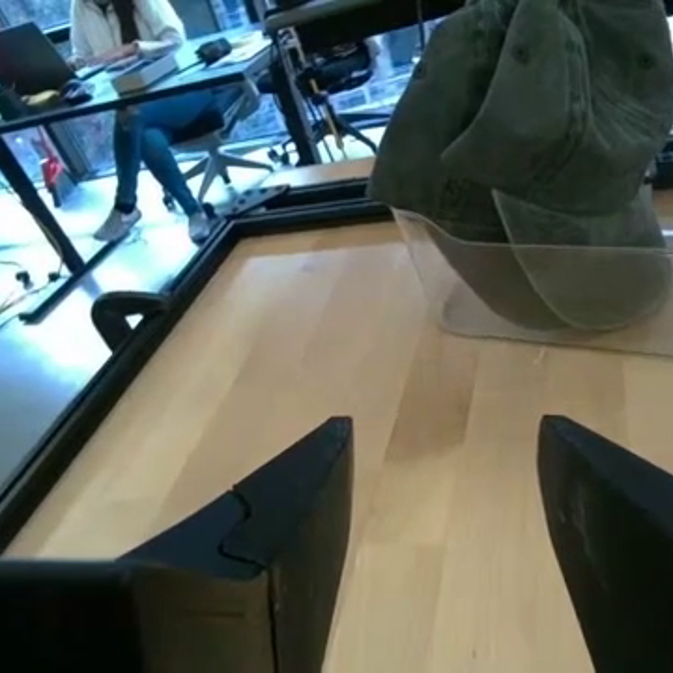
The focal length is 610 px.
My fingers vs the olive-green hat @ 546,114: how far apart, left to right? No need to be exact.
right 3 in

What's the approach distance from the fingertips to the olive-green hat @ 546,114? No need to be exact.
about 9 in

How far above or below the gripper's pointing line is the olive-green hat @ 546,114 in the wrist camera image? No need to be exact.
up 2 in

